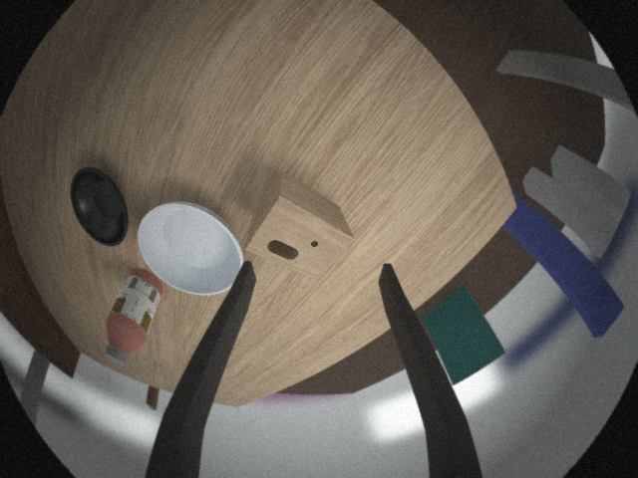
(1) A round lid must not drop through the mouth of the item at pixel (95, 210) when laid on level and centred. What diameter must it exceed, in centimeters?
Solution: 9
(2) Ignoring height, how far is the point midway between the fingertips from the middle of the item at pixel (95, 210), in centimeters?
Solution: 22
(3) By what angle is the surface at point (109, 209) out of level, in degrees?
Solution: 0
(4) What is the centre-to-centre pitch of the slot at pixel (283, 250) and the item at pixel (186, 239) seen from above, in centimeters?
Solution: 10
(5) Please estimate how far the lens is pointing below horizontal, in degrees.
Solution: 52
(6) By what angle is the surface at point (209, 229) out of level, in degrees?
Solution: 0
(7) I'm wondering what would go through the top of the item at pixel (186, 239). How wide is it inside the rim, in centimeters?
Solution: 11
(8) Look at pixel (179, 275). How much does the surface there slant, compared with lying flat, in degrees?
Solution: 57
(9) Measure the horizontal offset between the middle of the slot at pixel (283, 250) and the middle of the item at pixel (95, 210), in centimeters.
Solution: 21
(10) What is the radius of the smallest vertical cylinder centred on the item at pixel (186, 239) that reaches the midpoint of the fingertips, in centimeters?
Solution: 12
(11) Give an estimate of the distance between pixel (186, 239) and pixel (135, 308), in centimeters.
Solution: 11
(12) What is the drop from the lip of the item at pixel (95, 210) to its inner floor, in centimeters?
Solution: 2
